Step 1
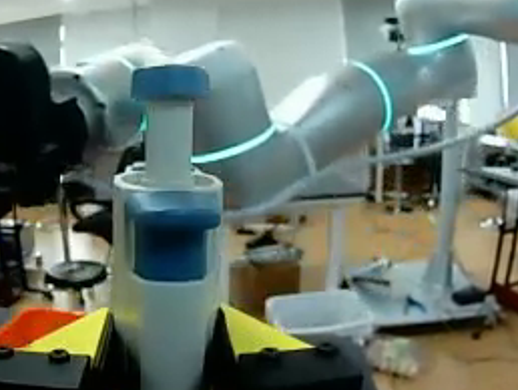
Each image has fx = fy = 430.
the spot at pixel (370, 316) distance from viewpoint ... 5.7 ft
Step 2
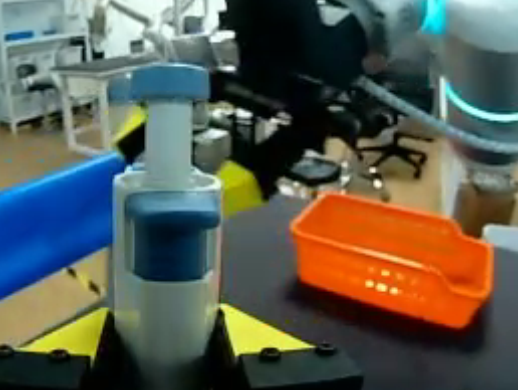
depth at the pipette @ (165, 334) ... 0.4 ft
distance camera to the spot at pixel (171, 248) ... 0.3 ft
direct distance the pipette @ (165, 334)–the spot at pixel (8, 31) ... 16.3 ft
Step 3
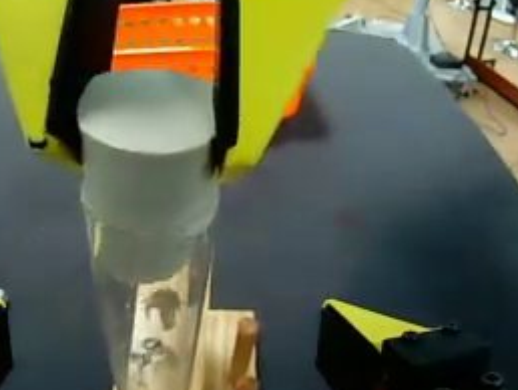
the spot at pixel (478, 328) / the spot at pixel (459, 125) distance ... 0.9 ft
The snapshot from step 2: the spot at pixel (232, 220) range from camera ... 2.6 ft
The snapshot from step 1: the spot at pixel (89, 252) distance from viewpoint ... 10.2 ft
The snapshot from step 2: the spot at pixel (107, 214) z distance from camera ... 1.1 ft
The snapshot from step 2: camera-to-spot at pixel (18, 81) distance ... 12.7 ft
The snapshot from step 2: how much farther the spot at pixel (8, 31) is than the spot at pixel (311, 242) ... 10.8 ft
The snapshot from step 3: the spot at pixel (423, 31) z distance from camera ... 7.3 ft
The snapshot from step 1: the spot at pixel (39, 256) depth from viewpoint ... 9.5 ft
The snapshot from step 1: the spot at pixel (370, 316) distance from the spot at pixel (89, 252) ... 7.4 ft
